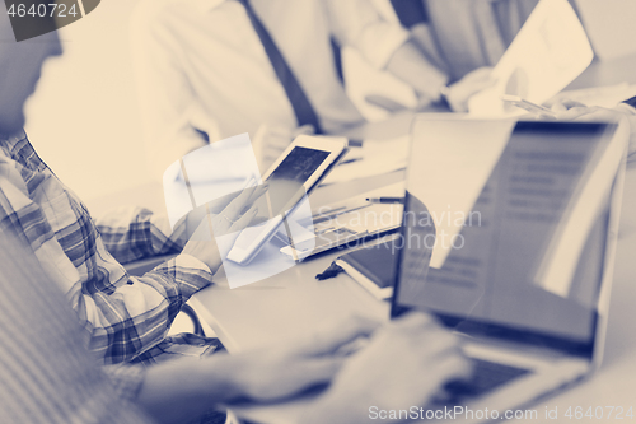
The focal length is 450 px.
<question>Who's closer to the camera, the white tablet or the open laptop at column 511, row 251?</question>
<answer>The open laptop.</answer>
